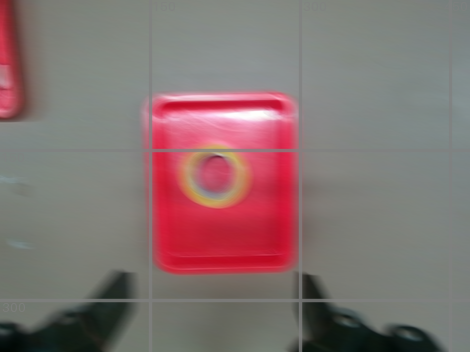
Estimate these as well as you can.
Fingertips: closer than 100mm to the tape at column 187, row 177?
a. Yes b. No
b.
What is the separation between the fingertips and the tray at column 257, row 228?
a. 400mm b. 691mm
a.
